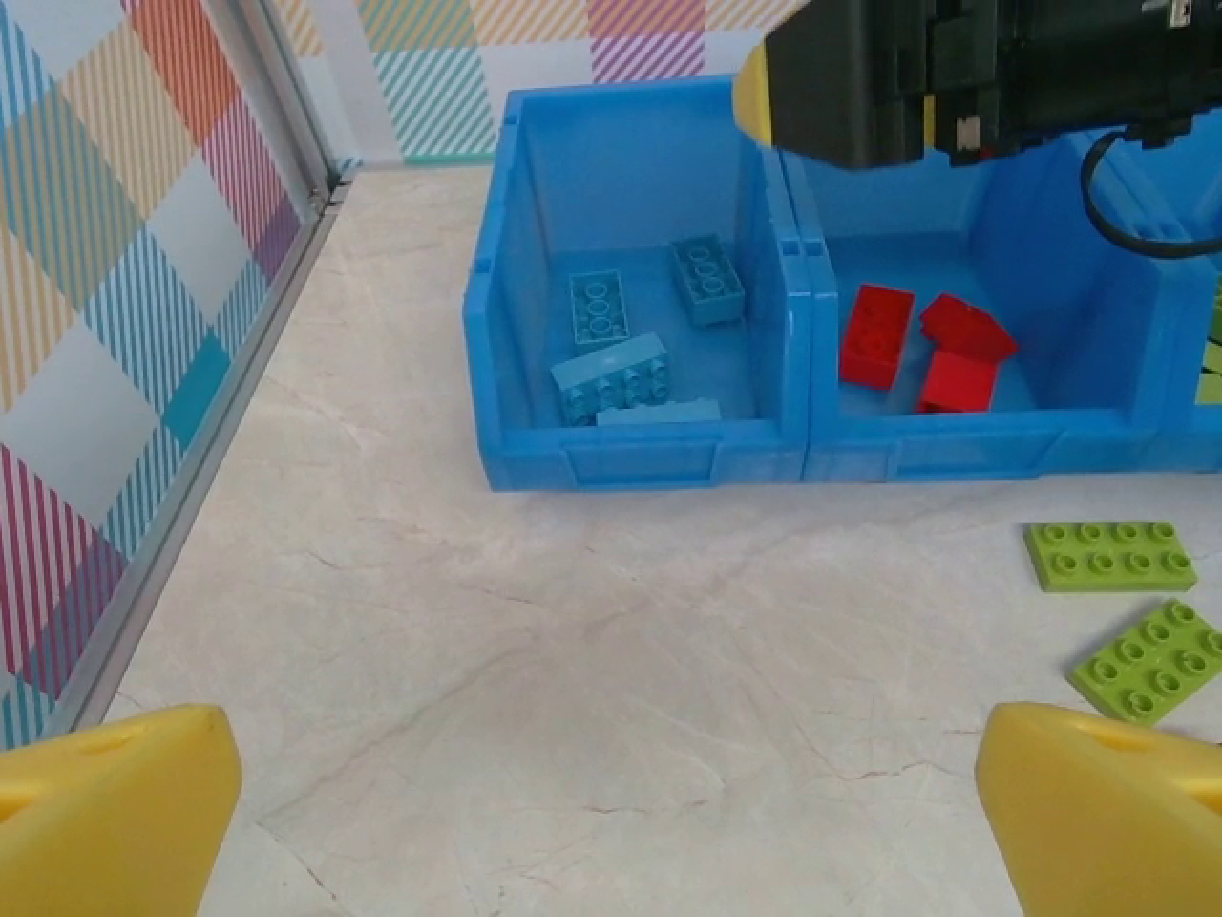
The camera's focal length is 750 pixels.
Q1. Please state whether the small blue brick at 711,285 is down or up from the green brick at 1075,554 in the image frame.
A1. up

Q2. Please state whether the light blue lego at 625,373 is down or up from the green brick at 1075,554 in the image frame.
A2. up

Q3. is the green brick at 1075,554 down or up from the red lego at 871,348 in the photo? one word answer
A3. down

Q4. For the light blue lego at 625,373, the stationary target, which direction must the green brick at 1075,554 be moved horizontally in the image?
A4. left

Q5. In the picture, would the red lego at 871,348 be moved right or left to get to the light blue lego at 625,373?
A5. left

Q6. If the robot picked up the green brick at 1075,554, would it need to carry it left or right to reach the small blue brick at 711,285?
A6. left

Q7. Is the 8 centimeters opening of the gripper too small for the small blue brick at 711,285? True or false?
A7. False.

